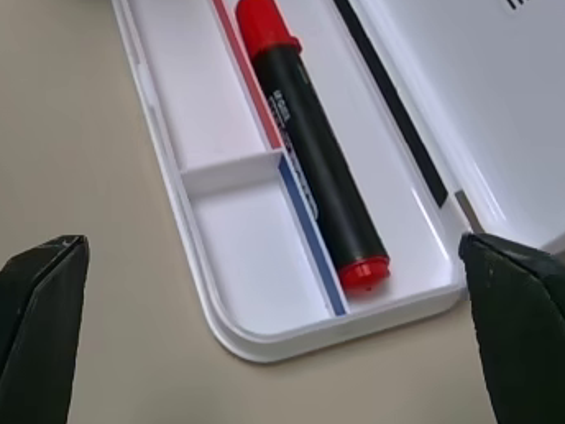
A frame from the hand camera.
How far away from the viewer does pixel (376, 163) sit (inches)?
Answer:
9.0 in
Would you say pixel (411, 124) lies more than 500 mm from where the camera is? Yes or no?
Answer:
No
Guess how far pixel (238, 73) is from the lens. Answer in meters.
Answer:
0.239 m
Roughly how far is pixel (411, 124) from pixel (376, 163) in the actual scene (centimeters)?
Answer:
1.9 cm
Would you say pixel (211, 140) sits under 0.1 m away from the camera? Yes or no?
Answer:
No
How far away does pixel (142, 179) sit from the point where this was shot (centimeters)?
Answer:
22.1 cm
